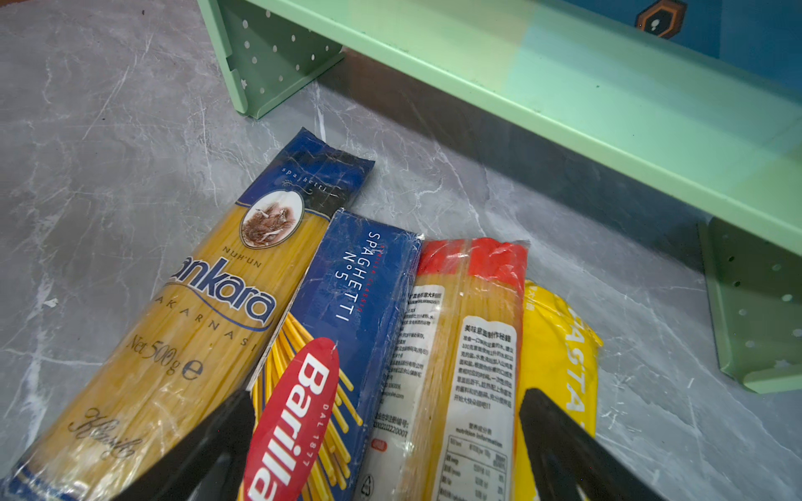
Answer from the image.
Input: If I flick the yellow-ended bag at (x=561, y=347) sideways toward whichever left-or-right border of the image is closest, does it go left or right? Return JSON.
Output: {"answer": "right"}
Input: Suppose a fan blew on the yellow-ended bag at (x=561, y=347) from the side that faces the centre of the picture. Which way would it get pushed, right or left? Return JSON.
Output: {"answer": "right"}
